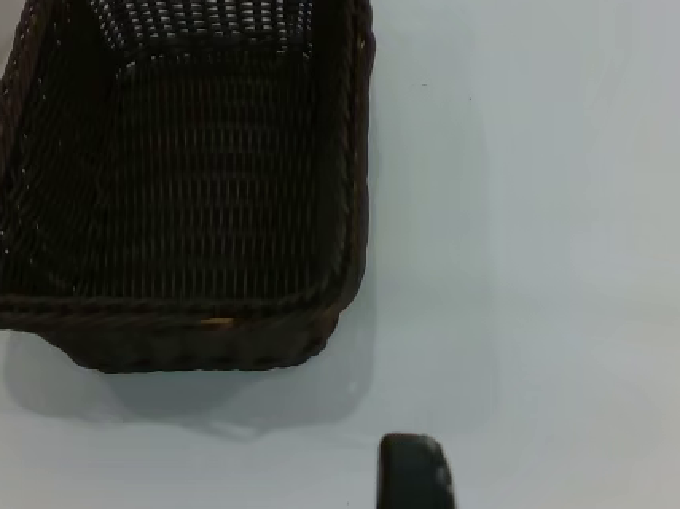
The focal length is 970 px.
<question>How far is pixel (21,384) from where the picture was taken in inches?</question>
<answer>20.2</answer>
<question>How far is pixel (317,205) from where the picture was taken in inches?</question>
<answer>22.4</answer>
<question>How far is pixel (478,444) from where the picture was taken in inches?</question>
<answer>19.8</answer>
